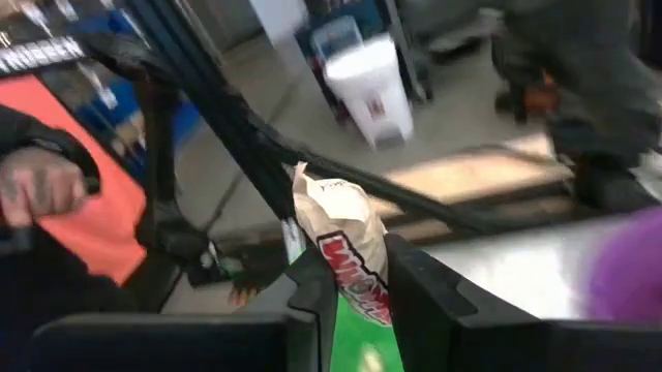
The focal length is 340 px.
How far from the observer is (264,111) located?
3799mm

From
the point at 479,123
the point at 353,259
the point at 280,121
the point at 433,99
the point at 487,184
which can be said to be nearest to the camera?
the point at 353,259

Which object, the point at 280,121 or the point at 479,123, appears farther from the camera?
the point at 280,121

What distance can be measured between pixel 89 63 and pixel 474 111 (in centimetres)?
205.6

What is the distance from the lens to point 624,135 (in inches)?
11.76

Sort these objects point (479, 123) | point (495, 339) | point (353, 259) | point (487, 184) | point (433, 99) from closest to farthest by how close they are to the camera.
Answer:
1. point (495, 339)
2. point (353, 259)
3. point (487, 184)
4. point (479, 123)
5. point (433, 99)

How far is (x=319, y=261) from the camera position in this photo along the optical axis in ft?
0.27

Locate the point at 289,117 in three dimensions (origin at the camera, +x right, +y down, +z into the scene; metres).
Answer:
(-0.440, -0.703, 3.357)

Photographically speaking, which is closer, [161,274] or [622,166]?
[622,166]

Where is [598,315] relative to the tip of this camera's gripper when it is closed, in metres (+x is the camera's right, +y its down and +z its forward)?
(0.142, 0.055, 0.083)

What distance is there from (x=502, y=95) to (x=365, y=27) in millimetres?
932

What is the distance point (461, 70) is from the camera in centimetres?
254.3

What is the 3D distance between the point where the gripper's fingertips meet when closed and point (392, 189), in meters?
0.29

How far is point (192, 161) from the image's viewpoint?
3.53 m

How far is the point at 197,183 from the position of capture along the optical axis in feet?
10.10

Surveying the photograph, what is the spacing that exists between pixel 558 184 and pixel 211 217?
2.38m

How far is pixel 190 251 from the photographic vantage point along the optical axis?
53.3cm

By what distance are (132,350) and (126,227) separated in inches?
88.96

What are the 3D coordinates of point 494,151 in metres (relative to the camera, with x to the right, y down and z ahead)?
(0.258, -0.058, 0.534)

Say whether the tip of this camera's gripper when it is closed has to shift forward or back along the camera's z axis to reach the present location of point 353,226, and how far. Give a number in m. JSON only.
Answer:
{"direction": "back", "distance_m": 0.024}

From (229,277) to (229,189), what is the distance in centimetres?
220.8

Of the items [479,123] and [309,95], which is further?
[309,95]

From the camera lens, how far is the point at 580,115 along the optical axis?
304 millimetres

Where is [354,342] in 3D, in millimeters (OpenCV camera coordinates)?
(22, 165, 356)

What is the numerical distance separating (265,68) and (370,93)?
319.9 cm

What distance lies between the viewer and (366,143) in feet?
7.78

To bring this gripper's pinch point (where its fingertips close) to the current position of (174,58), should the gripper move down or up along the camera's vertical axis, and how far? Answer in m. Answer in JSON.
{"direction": "up", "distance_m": 0.142}
